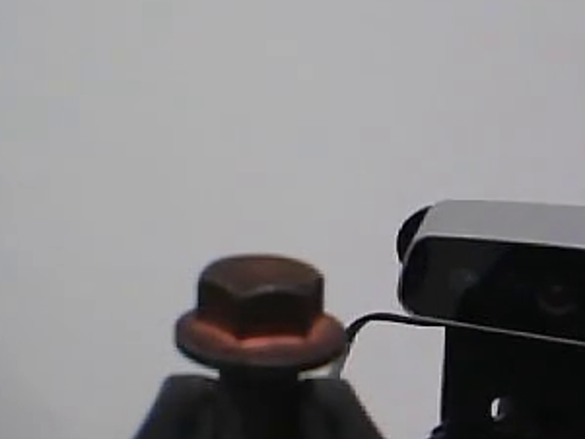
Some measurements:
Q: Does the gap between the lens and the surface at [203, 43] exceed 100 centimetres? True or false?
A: false
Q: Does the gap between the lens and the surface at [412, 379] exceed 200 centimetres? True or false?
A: false
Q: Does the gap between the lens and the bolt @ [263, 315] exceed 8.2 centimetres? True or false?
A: true
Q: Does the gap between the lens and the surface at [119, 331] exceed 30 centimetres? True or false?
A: true
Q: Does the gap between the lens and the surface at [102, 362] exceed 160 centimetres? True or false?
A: false
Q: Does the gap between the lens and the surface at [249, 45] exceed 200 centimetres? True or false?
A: false
